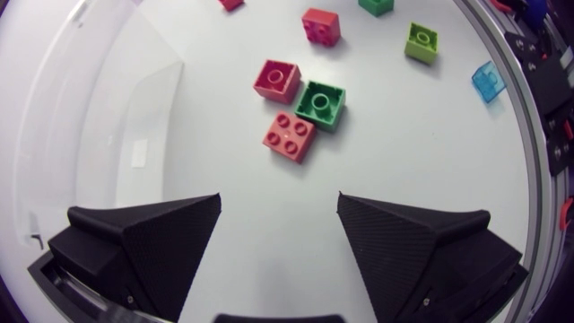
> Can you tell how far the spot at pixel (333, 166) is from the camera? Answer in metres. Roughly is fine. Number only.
0.16
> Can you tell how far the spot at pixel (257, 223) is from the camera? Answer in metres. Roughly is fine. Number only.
0.17
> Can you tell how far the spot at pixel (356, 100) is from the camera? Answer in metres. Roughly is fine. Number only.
0.16
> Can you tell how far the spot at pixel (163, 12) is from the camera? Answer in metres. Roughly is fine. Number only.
0.36
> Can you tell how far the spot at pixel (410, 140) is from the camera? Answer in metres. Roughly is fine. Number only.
0.14
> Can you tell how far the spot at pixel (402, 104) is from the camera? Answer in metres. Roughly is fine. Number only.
0.15
